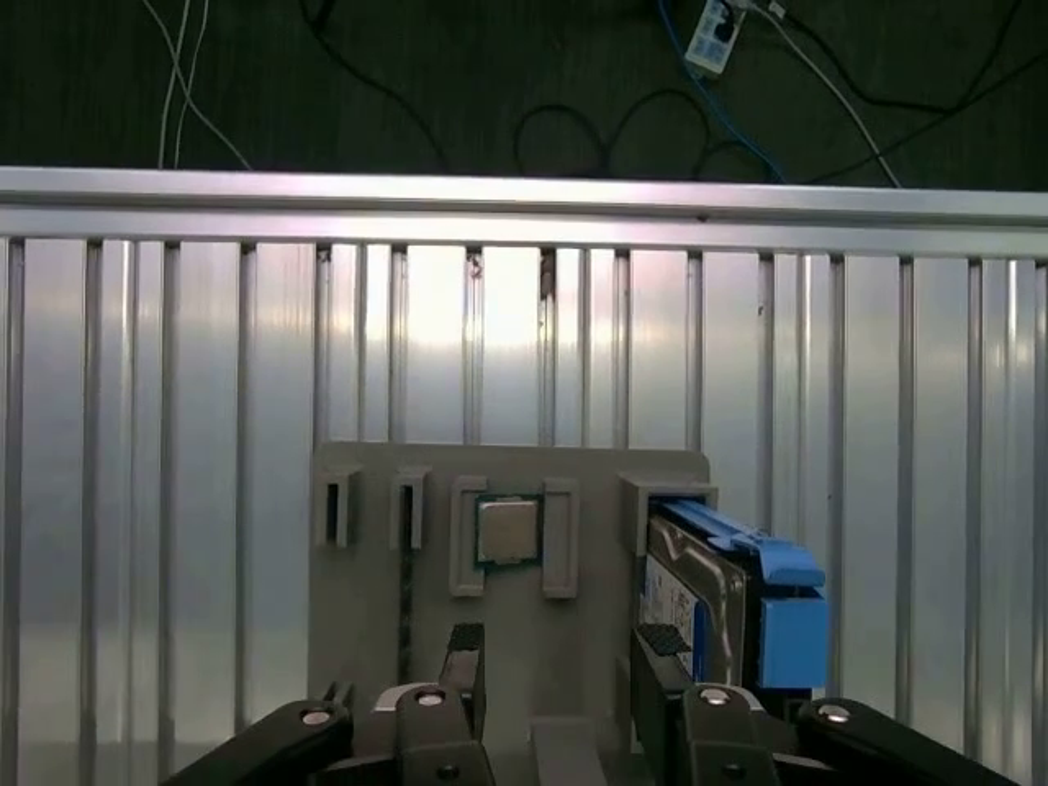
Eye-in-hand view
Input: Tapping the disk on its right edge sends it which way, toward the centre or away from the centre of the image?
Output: toward the centre
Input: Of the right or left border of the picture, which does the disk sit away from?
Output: left
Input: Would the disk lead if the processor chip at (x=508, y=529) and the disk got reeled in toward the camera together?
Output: yes
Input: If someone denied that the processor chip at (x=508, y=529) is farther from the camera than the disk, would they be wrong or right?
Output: wrong
